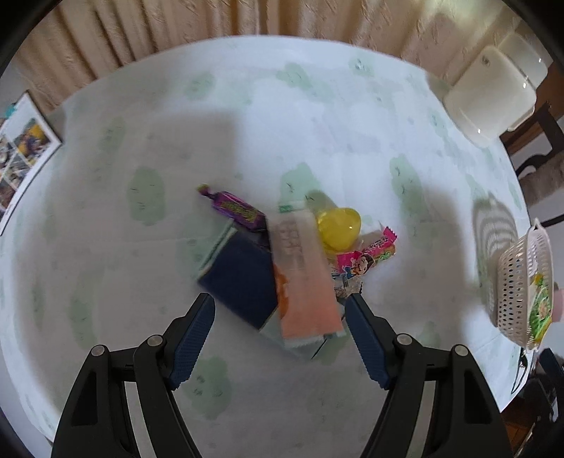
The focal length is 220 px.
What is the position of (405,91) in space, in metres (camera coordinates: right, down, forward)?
(0.198, -0.235, 0.244)

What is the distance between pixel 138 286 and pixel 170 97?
237mm

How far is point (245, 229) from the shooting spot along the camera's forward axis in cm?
17.8

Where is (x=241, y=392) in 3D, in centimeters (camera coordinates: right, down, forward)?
(-3.4, 13.2, 15.0)

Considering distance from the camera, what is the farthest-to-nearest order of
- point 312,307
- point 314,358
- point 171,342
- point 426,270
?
point 426,270, point 314,358, point 312,307, point 171,342

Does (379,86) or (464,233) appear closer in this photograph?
(464,233)

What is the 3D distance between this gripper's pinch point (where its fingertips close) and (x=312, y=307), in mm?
25

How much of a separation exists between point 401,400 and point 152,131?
0.30 meters

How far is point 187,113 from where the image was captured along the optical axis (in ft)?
0.68

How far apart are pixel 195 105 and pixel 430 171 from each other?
0.30 metres

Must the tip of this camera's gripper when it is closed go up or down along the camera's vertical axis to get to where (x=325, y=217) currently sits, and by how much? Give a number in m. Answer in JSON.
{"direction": "up", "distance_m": 0.052}

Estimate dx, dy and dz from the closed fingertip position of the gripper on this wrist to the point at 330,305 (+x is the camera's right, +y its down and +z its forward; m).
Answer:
(0.034, 0.011, 0.011)

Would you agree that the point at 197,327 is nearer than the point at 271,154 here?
Yes

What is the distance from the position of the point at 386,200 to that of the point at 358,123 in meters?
0.10

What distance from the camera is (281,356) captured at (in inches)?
6.31

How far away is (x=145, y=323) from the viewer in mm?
158

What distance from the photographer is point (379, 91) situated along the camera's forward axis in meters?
0.24

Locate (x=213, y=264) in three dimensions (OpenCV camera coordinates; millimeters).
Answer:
(-52, 19, 159)

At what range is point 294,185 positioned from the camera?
19.4 centimetres

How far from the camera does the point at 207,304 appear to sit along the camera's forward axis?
100 mm

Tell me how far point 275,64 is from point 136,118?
8.01 inches

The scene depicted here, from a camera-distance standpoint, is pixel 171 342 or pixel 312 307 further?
pixel 312 307

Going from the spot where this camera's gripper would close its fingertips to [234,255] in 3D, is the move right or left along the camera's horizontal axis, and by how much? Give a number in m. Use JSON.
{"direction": "left", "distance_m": 0.035}

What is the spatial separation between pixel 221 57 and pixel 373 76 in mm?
231

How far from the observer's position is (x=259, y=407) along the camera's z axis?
14.8 centimetres

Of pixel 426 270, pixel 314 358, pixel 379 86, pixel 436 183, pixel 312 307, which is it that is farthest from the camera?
pixel 379 86

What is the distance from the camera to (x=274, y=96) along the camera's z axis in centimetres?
21.9
